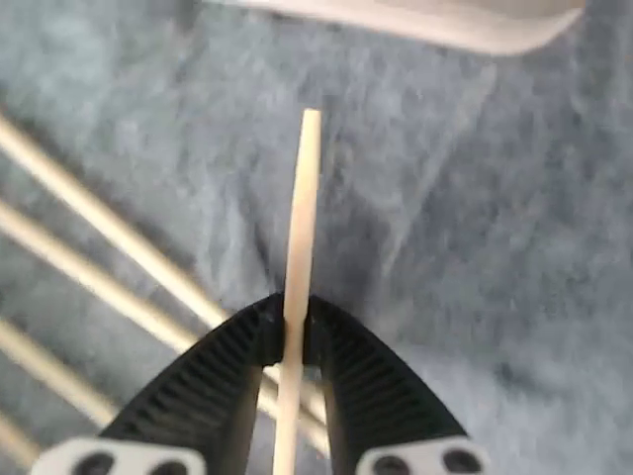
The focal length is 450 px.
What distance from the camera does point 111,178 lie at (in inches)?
4.93

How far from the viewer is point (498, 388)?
131 millimetres

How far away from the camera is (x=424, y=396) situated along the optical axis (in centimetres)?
9.1

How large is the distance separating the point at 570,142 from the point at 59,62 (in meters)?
0.131

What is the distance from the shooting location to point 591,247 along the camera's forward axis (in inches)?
4.60

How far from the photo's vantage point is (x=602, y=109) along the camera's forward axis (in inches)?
4.22

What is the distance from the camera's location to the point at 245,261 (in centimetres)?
12.8

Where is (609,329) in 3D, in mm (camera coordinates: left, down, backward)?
(-81, 26, -123)

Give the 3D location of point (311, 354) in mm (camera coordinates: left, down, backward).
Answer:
(0, 31, -116)

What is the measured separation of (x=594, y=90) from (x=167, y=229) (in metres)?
0.114

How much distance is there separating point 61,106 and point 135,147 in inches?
0.88

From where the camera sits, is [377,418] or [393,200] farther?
[393,200]

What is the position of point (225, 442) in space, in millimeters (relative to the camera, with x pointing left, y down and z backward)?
(15, 37, -79)

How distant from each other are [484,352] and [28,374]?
0.143m

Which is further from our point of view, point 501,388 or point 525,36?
point 501,388

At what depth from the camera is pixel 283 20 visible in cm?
10.9

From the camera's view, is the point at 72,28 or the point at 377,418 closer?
the point at 377,418

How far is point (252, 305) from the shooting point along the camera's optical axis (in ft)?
0.392

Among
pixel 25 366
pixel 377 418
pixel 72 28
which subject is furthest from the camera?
pixel 25 366

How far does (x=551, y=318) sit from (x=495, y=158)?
0.155 ft

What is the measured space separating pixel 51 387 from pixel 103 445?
90 millimetres

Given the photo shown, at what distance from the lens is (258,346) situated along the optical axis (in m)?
0.106

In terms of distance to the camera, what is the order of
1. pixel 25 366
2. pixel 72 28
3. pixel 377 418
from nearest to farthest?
pixel 377 418, pixel 72 28, pixel 25 366
